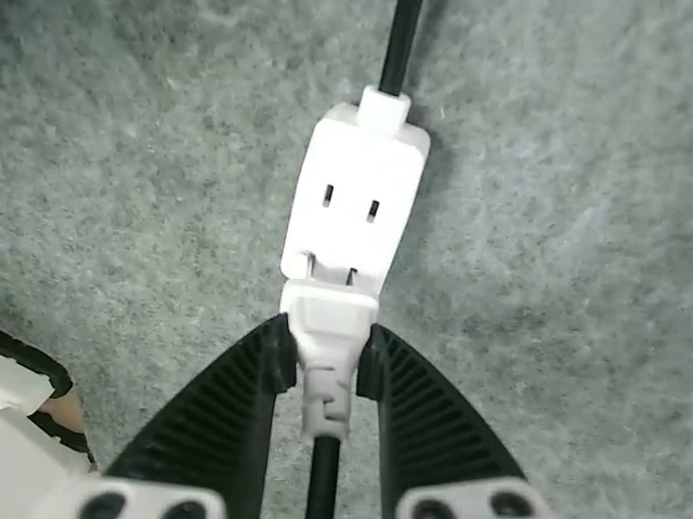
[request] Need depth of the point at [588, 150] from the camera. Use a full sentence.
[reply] The distance from the camera to the point at [588, 150] is 12.6 cm.
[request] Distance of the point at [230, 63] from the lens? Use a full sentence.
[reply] Along the camera's viewing axis, the point at [230, 63] is 13.1 cm out.
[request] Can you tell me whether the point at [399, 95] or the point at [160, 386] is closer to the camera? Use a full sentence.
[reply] Between the point at [399, 95] and the point at [160, 386], the one that comes first in depth is the point at [399, 95].
